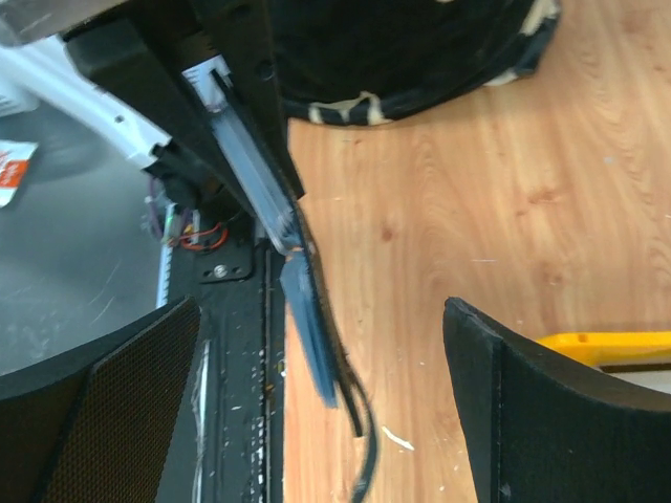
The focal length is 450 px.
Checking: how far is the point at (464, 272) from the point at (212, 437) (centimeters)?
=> 30.5 centimeters
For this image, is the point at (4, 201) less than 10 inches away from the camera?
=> nope
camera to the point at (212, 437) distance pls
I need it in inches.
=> 17.8 inches
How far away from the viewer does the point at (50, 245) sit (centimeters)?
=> 58.9 centimeters
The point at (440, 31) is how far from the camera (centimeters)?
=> 43.8 centimeters
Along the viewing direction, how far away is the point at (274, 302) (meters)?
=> 0.496 meters
